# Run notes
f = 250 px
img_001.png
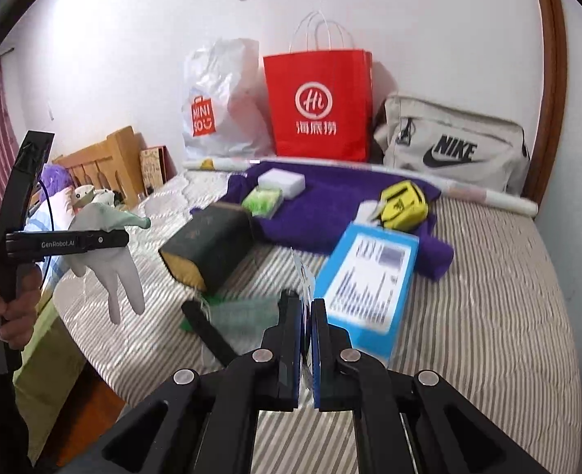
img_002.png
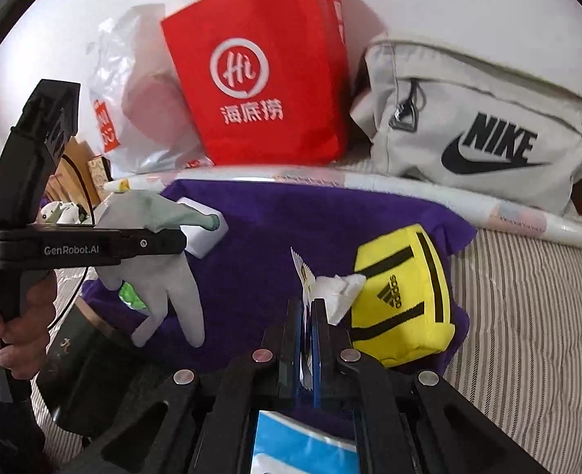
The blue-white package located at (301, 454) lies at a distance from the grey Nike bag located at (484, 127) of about 31 centimetres.
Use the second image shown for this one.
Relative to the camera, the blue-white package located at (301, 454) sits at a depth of 9 centimetres.
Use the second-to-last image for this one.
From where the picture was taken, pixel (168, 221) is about 47 centimetres away.
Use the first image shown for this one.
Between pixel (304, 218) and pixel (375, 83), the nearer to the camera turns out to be pixel (304, 218).
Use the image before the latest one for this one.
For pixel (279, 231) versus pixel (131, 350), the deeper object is pixel (279, 231).
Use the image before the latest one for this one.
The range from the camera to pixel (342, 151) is 55 centimetres.
